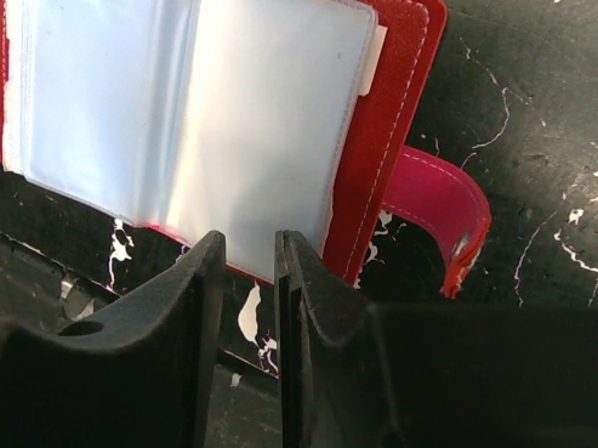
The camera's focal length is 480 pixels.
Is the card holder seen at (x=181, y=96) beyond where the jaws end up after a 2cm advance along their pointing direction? Yes.
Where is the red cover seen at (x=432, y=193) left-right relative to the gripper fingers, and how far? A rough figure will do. For the red cover seen at (x=432, y=193): 5cm right.
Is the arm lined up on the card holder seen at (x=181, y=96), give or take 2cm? No.
